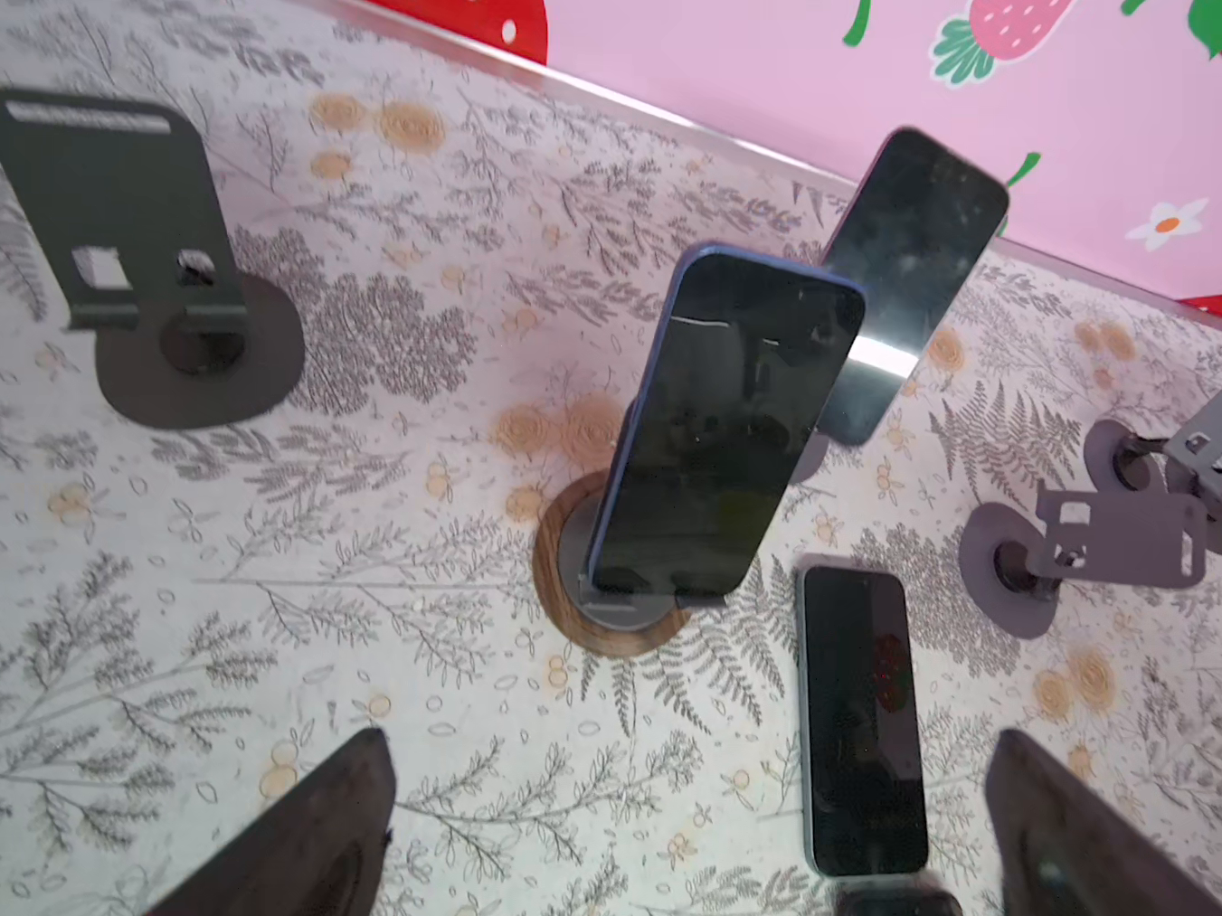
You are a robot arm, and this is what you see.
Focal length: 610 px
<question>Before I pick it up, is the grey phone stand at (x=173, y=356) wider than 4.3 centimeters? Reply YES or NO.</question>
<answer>YES.</answer>
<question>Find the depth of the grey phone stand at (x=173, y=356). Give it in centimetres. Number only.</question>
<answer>29.0</answer>
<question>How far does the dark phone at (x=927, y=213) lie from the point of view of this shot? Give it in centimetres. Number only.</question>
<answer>30.7</answer>
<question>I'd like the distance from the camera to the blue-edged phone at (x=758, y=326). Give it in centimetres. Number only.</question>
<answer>20.8</answer>
